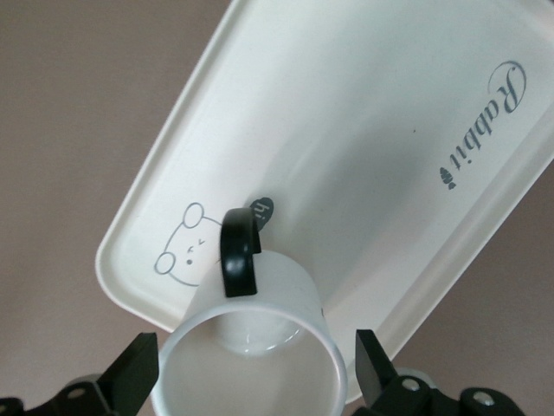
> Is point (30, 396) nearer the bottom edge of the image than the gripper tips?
Yes.
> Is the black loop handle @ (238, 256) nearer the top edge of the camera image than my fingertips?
Yes.
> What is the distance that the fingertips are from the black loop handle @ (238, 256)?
That's about 1.7in.
